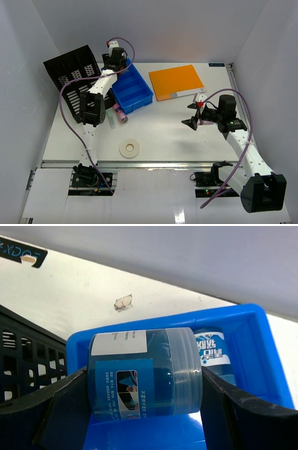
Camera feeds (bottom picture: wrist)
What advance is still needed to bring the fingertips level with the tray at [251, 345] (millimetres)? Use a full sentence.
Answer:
The approach-axis offset between the TCP and the tray at [251, 345] is 51 millimetres.
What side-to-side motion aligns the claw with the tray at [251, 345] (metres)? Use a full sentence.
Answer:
For the fingers to line up with the tray at [251, 345], the hand should shift 0.104 metres to the right.
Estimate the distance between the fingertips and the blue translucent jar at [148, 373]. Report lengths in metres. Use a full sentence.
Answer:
The gap from the gripper tips to the blue translucent jar at [148, 373] is around 0.044 metres.
